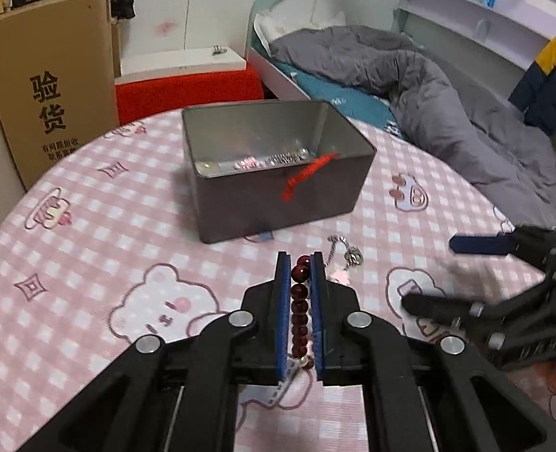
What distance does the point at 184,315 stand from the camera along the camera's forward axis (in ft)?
0.617

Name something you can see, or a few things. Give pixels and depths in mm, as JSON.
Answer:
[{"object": "open grey metal tin", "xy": [249, 183], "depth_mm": 197}, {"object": "beads", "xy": [299, 304], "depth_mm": 114}, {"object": "round pink-checked table", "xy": [113, 255], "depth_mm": 206}]

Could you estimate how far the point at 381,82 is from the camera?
1.120 metres

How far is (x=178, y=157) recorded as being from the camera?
0.291 metres

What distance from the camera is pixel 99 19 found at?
61.9 centimetres

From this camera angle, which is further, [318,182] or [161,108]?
[161,108]

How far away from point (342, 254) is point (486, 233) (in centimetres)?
18.3

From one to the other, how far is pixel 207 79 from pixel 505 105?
145.1cm

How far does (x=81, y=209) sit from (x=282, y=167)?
0.602 ft

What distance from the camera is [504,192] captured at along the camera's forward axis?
0.585 meters

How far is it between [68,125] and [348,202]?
1019 mm

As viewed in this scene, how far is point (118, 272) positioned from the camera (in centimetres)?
19.9

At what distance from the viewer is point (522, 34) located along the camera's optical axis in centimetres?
99.0

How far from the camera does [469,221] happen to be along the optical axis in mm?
288

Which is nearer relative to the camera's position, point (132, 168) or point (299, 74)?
point (132, 168)

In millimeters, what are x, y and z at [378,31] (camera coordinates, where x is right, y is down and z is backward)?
(568, -1105, -1398)

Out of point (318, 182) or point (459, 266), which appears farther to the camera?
point (459, 266)

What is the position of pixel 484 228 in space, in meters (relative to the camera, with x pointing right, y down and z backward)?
(0.231, 0.010, -0.283)
